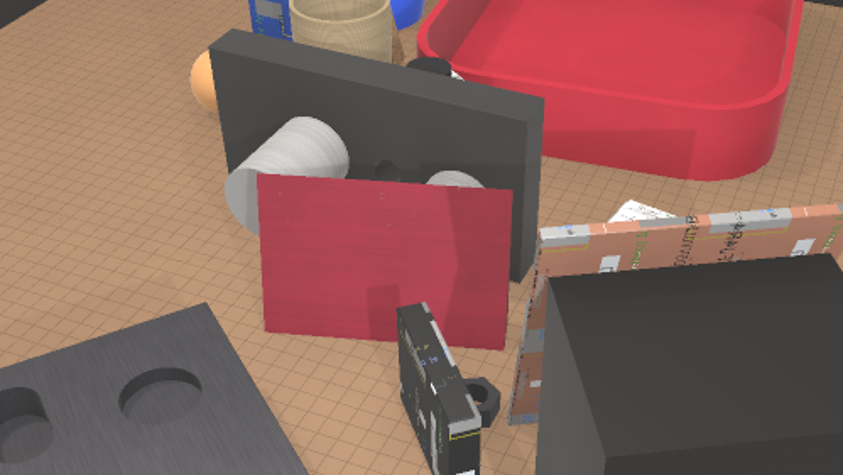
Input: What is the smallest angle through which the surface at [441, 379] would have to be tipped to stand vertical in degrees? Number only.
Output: 89
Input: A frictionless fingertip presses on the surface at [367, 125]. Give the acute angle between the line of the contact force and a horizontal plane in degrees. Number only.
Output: 0
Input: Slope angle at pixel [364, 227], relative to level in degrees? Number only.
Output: 75
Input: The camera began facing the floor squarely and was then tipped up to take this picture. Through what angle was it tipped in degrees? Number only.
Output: 53
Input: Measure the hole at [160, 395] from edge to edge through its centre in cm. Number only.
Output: 4
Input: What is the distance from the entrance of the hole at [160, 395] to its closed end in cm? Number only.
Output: 1
